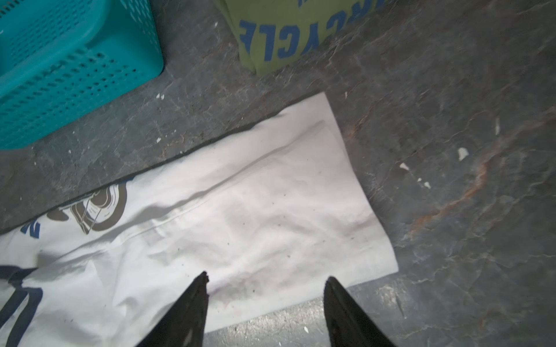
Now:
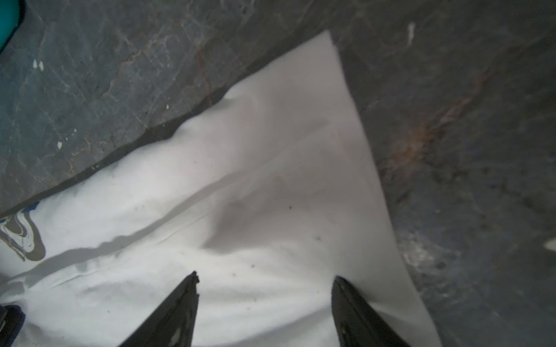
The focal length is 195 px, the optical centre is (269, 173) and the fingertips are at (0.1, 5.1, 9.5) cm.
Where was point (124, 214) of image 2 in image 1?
[207, 175]
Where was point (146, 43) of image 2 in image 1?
[236, 90]
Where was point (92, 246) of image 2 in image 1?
[168, 205]
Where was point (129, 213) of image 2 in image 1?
[211, 174]
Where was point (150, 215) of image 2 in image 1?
[227, 173]
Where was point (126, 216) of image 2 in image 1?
[208, 176]
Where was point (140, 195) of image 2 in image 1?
[221, 163]
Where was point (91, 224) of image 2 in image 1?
[177, 186]
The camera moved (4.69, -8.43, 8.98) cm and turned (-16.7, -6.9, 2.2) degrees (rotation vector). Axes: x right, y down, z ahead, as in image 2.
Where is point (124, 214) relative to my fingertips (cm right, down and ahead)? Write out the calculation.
Match in image 1: (207, 175)
Lens distortion: small
With the camera's turn undone = (207, 175) rotated by (16.7, 6.9, -2.2) degrees = (229, 119)
Shift in x = 229 − 124 = 105 px
Pixels from centre = 229 − 269 = -40 px
Depth = (focal length × move right − pixels from centre × move ahead) / shift = (195 × 4.69 − (-40) × 8.98) / 105 = (914.55 − (-359.2)) / 105 = 1273.75 / 105 = 12.1 cm
Right of the camera ≈ -8.9 cm
Down from the camera ≈ 2.3 cm
Offset = (right, down, depth) − fingertips = (-8.9, 2.3, 12.1) − (0.1, 5.1, 9.5) = (-9.0, -2.8, 2.6) cm
Is that point where the fingertips would close? no
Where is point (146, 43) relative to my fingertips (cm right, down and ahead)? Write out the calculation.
Match in image 1: (236, 90)
Lens distortion: small
With the camera's turn undone = (236, 90) rotated by (16.7, 6.9, -2.2) degrees = (251, 14)
Shift in x = 251 − 146 = 105 px
Pixels from centre = 251 − 269 = -18 px
Depth = (focal length × move right − pixels from centre × move ahead) / shift = (195 × 4.69 − (-18) × 8.98) / 105 = (914.55 − (-161.64)) / 105 = 1076.19 / 105 = 10.2 cm
Right of the camera ≈ -6.4 cm
Down from the camera ≈ -6.4 cm
Offset = (right, down, depth) − fingertips = (-6.4, -6.4, 10.2) − (0.1, 5.1, 9.5) = (-6.5, -11.5, 0.7) cm
Is that point where the fingertips would close? no
